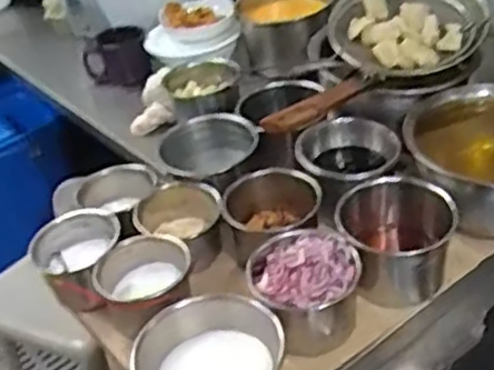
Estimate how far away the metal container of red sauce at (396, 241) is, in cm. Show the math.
Opposite edges: (396, 175), (396, 308)
Physical span ≈ 17.8 cm
Apparent span = 308 - 175 = 133 px
Focal length ≈ 720 px
Distance from the camera = focal length × physical span / apparent span = 720 × 17.8 / 133 = 96.4 cm
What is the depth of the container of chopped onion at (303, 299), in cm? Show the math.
Opposite edges: (306, 228), (306, 356)
Physical span ≈ 16.2 cm
Apparent span = 356 - 228 = 128 px
Distance from the camera = focal length × physical span / apparent span = 720 × 16.2 / 128 = 91.1 cm
